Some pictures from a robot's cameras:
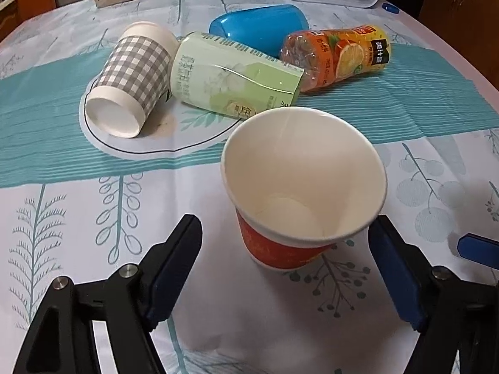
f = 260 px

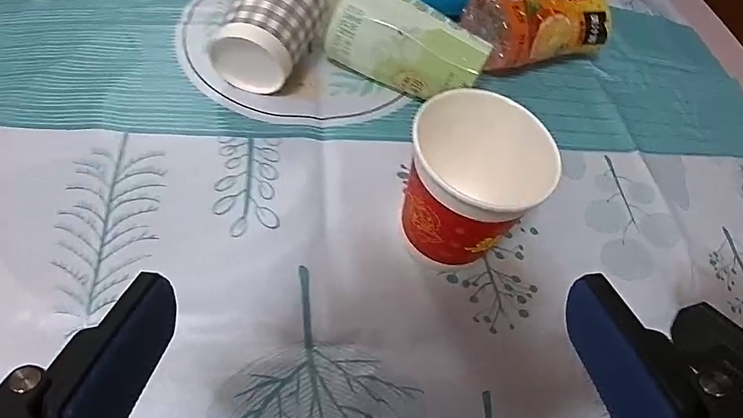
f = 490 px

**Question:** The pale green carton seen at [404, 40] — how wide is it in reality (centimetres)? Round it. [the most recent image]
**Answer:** ~6 cm

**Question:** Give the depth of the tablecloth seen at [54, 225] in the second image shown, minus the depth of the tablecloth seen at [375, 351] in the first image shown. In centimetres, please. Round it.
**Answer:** 11 cm

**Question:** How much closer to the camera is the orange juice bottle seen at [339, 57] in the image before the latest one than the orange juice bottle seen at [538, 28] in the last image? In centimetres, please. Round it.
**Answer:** 10 cm

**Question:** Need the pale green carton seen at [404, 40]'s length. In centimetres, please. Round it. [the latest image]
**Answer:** ~10 cm

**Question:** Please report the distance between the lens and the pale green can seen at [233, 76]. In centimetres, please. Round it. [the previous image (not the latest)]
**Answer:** ~19 cm

